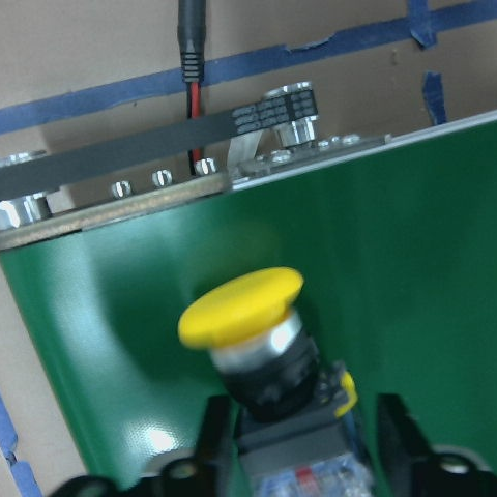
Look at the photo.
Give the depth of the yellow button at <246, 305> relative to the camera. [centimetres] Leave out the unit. 14.1
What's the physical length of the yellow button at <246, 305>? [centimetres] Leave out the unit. 4.2
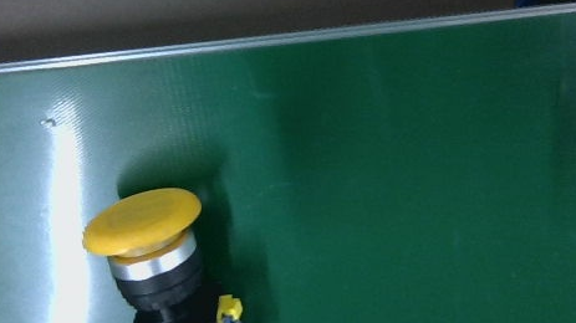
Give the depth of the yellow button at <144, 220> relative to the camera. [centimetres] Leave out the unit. 18.5
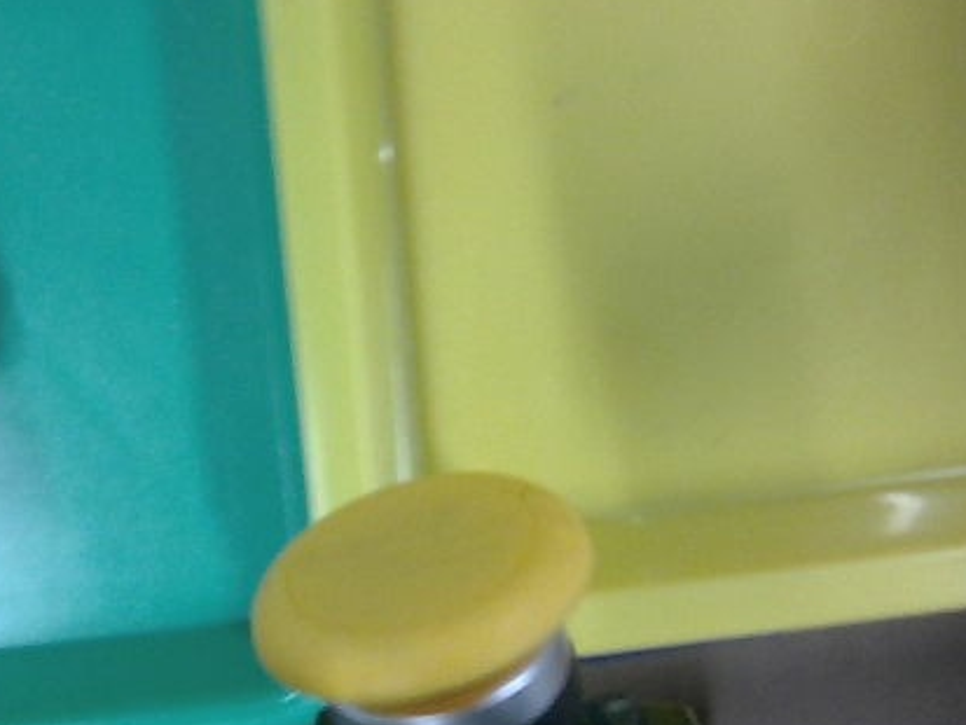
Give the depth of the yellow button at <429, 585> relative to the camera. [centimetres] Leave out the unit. 13.0
